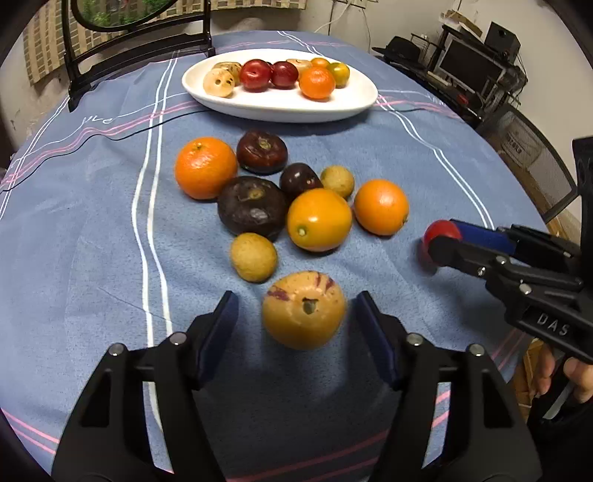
**For this photo, is the point at x=434, y=322 or the point at x=243, y=150 closer to the camera?
A: the point at x=434, y=322
B: the point at x=243, y=150**
A

**Give the depth of the point at x=277, y=422 relative to the camera.
A: 2.1in
B: 3.3in
C: 1.3in
D: 5.4in**
B

**what depth is the point at x=166, y=220 at
A: 3.8in
B: 5.4in**
B

**Determine the additional camera distance of the point at x=227, y=225 over the point at x=330, y=415.
A: 3.7in
B: 1.7in**
B

**Let me know the depth of the point at x=295, y=137.
A: 8.1in
B: 32.1in
C: 16.1in**
A

**What distance is there between the point at x=243, y=150 and the point at x=166, y=220?
A: 3.1in
B: 1.5in**
A

**Quick check: how far is the point at x=227, y=225 from the point at x=295, y=137?
A: 4.8in
B: 17.3in
C: 9.1in**
A

